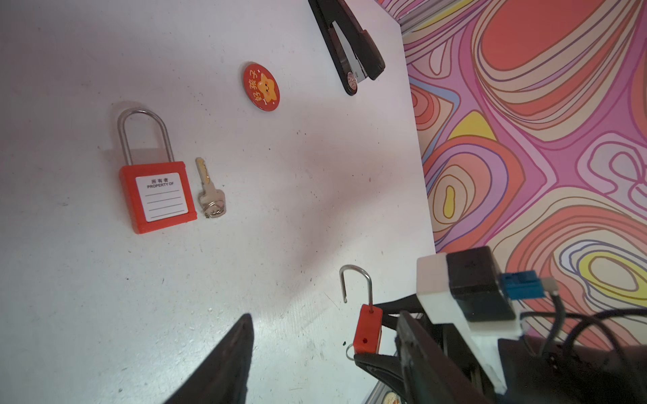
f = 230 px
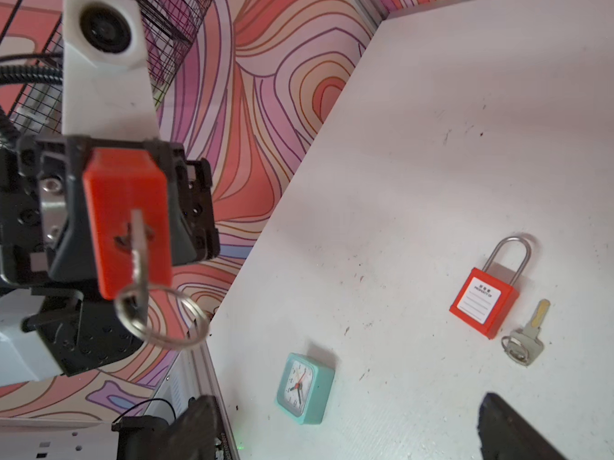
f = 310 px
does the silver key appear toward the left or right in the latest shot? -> Right.
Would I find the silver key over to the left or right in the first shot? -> Left.
